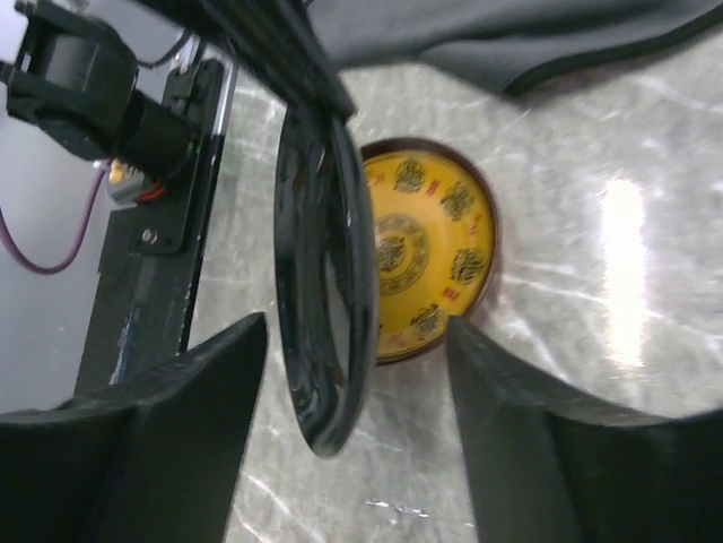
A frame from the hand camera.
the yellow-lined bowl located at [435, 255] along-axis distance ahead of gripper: 102 mm
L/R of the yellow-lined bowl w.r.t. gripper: Right
